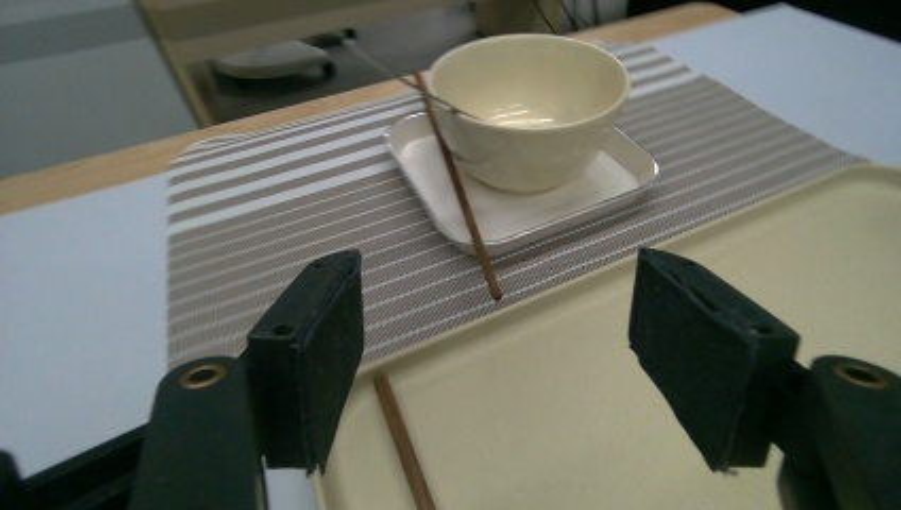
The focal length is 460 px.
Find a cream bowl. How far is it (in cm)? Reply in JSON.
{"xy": [538, 86], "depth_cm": 32.5}
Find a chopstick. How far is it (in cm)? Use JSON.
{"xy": [496, 292], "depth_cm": 22.1}
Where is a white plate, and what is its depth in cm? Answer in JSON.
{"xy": [517, 217], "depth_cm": 28.7}
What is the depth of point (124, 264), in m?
0.28
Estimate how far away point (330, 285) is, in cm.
8.5
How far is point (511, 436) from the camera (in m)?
0.19
